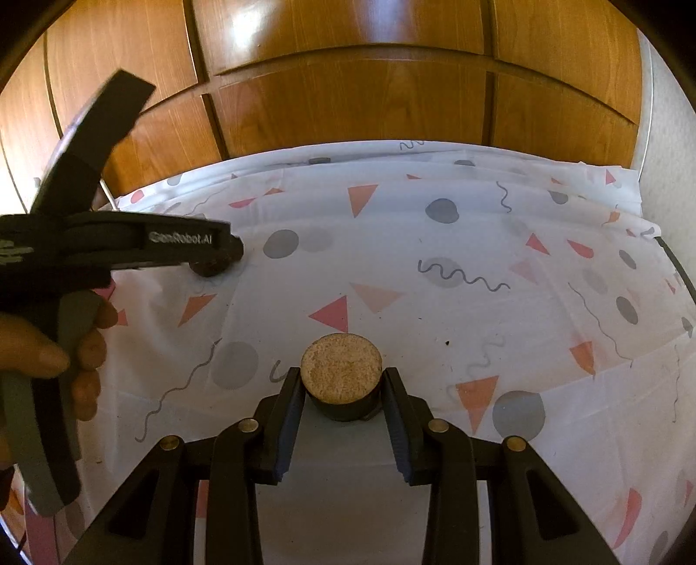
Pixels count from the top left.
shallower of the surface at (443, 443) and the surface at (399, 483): surface at (443, 443)
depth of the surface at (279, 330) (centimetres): 15.7
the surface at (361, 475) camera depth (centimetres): 9.8
